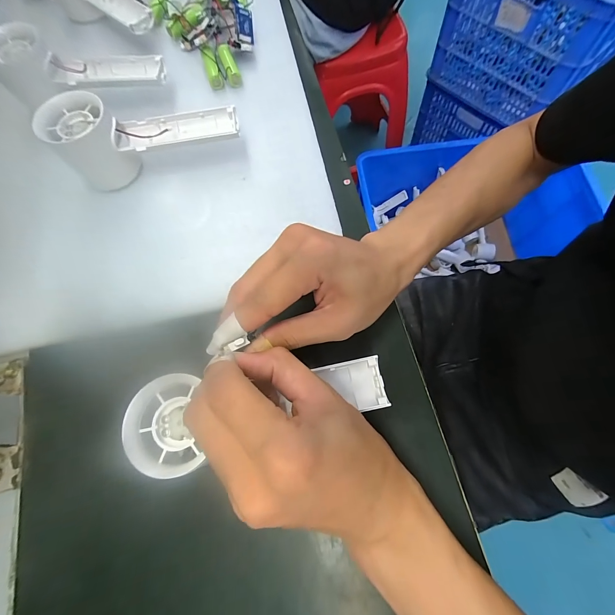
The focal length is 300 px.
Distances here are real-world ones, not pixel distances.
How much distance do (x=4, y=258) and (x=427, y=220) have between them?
39.2 centimetres

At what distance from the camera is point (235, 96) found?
0.33m

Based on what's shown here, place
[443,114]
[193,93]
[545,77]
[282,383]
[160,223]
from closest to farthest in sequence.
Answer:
[282,383] < [160,223] < [193,93] < [545,77] < [443,114]

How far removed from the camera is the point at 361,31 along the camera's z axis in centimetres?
75.8

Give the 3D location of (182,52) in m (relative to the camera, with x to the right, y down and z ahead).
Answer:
(-0.142, -0.291, 0.361)

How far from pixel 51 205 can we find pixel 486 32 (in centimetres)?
110.1

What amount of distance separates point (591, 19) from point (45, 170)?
103.9 centimetres

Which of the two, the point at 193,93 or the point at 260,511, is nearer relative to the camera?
the point at 260,511

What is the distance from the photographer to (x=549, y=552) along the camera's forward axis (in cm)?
33.6

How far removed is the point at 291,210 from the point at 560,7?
90.9 centimetres

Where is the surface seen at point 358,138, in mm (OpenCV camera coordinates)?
(224, -724, 1321)

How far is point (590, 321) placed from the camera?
289mm

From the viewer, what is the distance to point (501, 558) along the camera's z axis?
0.35 m

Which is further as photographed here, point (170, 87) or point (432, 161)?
point (432, 161)

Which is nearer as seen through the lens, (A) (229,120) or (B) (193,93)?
(A) (229,120)

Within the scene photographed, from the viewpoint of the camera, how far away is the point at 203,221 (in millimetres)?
277

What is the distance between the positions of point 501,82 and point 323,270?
1.08m

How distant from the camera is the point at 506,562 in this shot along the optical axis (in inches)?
13.38

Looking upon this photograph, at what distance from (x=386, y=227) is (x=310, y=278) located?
0.11 m

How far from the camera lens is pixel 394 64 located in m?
0.83

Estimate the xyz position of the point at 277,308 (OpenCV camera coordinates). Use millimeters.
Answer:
(-16, 2, 168)

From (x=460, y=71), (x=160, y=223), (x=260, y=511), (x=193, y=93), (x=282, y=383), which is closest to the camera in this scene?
(x=260, y=511)

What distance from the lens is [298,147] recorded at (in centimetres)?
29.9
